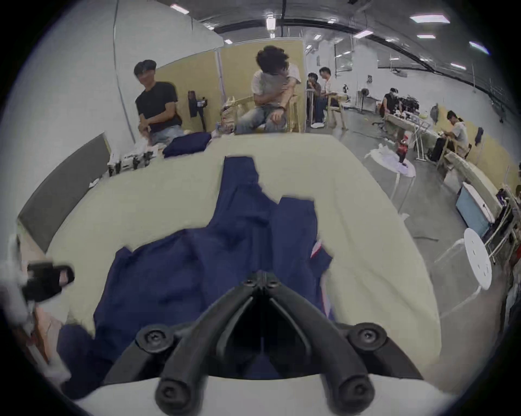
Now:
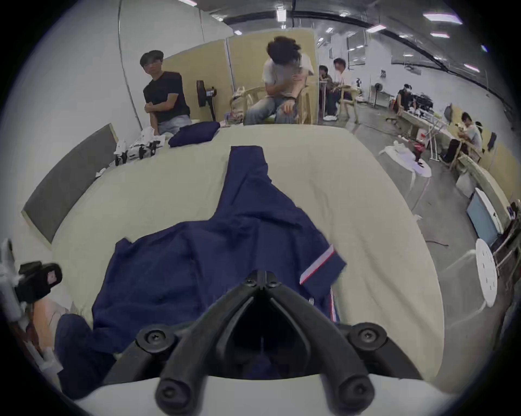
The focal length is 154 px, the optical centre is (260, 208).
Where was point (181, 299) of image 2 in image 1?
[185, 301]
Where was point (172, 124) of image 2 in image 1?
[164, 135]
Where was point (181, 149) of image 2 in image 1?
[175, 159]
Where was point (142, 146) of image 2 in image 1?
[135, 157]
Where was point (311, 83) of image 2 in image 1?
[298, 92]
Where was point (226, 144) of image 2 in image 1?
[219, 154]
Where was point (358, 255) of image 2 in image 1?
[349, 251]
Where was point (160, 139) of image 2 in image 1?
[153, 150]
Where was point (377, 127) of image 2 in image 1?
[364, 131]
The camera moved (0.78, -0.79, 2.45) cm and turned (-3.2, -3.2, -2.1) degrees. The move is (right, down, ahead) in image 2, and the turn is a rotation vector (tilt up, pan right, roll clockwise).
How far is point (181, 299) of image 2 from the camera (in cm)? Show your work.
Same point in image 1: (185, 301)
Lens distortion: too large to triangulate
Depth ≈ 20.7 cm
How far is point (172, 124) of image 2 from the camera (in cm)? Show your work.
Same point in image 1: (164, 135)
Lens distortion: too large to triangulate
Depth ≈ 106.8 cm
